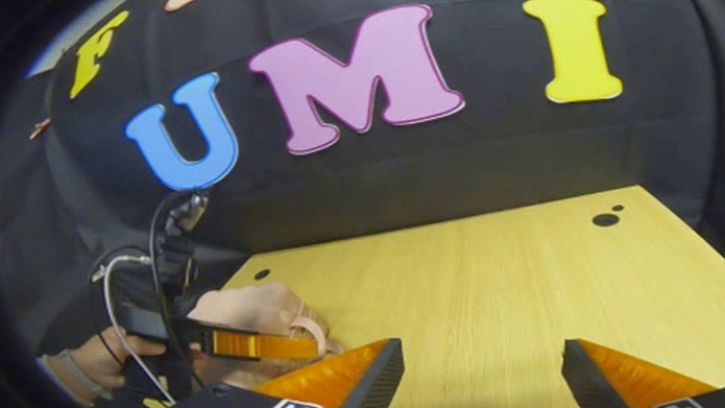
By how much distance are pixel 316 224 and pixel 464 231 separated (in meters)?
0.36

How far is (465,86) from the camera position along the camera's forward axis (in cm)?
51.9

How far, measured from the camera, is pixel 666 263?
0.996ft

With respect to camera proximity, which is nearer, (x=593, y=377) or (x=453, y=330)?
(x=593, y=377)

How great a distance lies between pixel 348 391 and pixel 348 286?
526 millimetres

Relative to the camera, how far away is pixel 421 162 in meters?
0.63

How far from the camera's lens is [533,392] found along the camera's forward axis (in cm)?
24.3

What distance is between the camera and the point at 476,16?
0.43 metres

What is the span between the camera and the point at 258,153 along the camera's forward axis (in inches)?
26.80

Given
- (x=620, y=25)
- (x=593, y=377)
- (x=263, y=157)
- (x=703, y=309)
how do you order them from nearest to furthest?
(x=593, y=377), (x=703, y=309), (x=620, y=25), (x=263, y=157)

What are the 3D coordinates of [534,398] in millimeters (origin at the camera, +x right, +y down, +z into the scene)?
(164, 236, 236)

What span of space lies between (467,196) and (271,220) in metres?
0.49

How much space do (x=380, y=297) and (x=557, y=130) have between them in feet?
1.65

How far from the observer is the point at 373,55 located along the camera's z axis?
0.52 meters

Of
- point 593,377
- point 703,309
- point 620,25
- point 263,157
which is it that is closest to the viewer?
point 593,377

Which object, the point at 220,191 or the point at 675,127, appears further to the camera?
the point at 220,191

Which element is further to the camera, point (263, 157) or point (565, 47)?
point (263, 157)

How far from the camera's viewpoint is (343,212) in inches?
29.33

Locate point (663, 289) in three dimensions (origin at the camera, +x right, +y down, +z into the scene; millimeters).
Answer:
(403, 127, 266)

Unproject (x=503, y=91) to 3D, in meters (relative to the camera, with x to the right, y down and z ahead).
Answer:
(0.238, -0.246, 0.508)

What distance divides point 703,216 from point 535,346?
74.6cm

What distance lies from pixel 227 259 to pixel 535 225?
838 millimetres

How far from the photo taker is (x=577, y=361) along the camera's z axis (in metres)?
0.10
